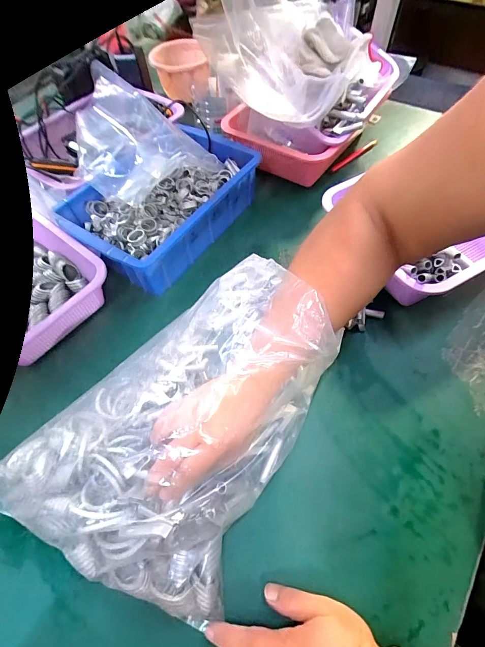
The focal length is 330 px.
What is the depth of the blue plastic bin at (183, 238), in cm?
53.8
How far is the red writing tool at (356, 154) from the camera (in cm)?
65.6
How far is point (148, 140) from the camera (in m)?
0.50
